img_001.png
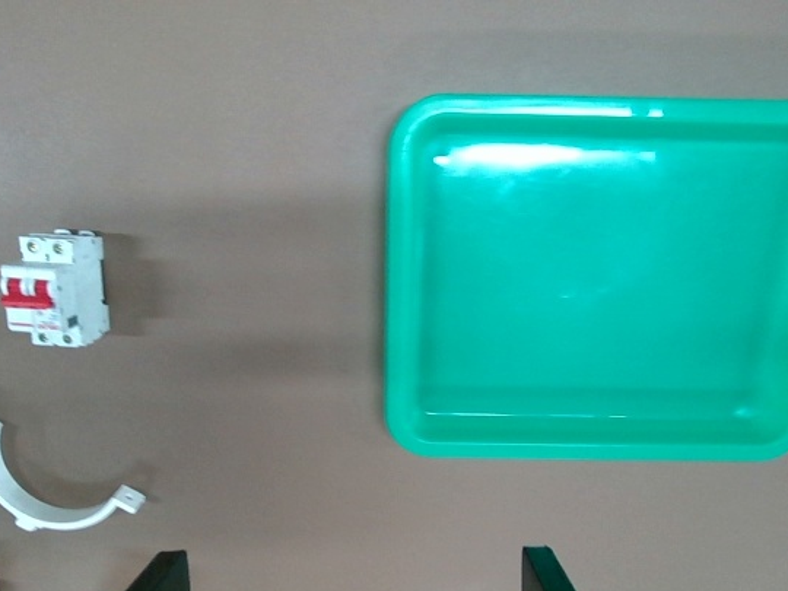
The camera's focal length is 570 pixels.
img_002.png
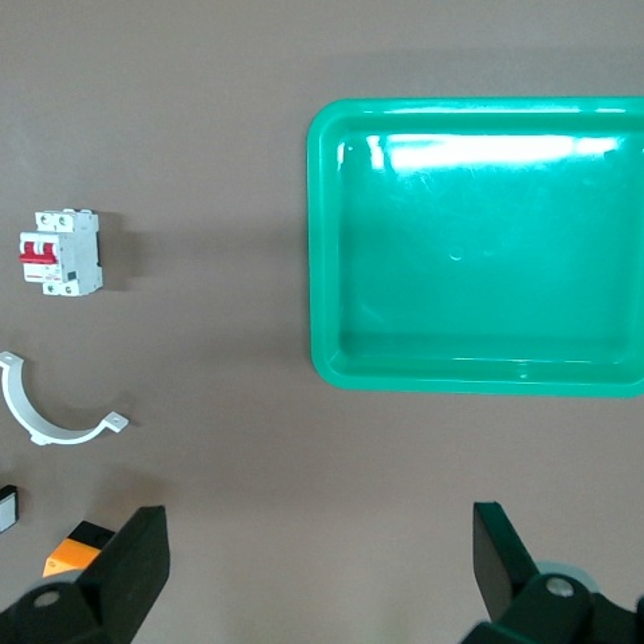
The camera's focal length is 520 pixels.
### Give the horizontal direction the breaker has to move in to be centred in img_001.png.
right

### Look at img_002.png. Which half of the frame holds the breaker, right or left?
left

